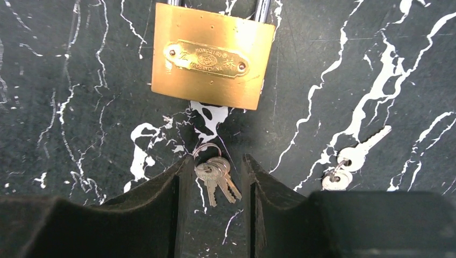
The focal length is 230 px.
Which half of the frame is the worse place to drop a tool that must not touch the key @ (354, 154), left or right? right
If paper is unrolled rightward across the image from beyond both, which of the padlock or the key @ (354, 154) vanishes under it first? the padlock
